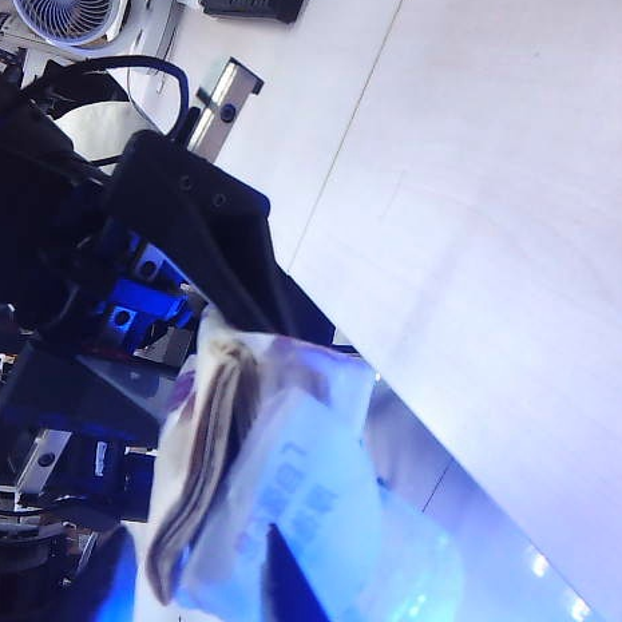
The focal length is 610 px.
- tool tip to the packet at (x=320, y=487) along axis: 12 mm.
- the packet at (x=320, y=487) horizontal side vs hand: Right.
